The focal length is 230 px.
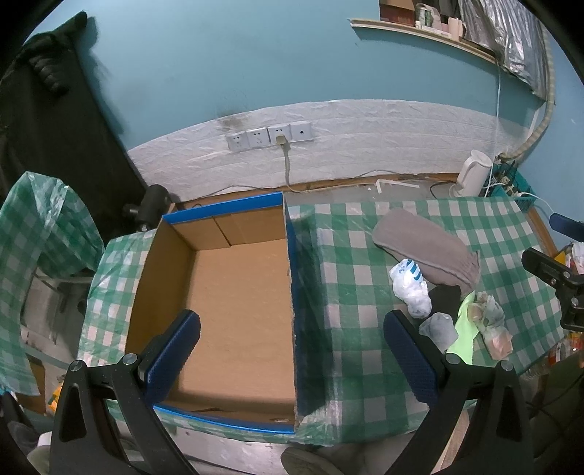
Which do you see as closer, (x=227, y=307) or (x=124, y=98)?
(x=227, y=307)

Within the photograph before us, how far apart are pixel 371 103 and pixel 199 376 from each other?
953 mm

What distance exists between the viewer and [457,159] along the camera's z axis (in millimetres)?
840

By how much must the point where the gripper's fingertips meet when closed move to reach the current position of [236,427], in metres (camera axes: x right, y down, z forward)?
(-0.051, 0.137, 0.025)

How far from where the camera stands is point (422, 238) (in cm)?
33.0

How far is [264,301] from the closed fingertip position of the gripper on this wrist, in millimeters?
233

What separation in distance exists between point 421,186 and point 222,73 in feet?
3.30

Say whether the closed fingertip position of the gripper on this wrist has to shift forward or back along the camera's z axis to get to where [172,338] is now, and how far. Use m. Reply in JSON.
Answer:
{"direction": "back", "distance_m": 0.053}

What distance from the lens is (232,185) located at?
1.01 meters

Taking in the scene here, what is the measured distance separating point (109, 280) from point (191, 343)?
519mm

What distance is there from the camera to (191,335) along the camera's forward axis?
0.09 metres

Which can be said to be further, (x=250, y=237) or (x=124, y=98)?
(x=124, y=98)

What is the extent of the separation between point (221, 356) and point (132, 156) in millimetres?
1002

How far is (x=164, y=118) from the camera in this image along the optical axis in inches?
27.10

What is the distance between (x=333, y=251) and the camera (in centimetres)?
37.0

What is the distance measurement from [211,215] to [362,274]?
26.7 cm

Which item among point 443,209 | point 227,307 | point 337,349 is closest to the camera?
point 337,349

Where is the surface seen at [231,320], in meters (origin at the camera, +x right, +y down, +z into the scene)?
(-0.096, 0.121, 0.342)

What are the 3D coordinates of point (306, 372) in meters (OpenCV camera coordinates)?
(0.022, 0.174, 0.273)

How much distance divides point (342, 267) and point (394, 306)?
10.7cm

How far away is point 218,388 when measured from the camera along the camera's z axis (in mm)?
276

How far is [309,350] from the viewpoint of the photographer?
291 mm

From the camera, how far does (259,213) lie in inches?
13.98

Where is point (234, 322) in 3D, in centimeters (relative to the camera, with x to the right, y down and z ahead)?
(-9.0, 12.3, 33.9)

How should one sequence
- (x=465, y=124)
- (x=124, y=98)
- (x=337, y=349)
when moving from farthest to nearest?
(x=465, y=124) > (x=124, y=98) > (x=337, y=349)

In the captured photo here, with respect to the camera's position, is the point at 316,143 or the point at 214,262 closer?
the point at 214,262

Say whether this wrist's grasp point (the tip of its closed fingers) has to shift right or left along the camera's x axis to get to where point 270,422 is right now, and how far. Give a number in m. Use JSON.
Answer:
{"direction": "left", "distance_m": 0.021}
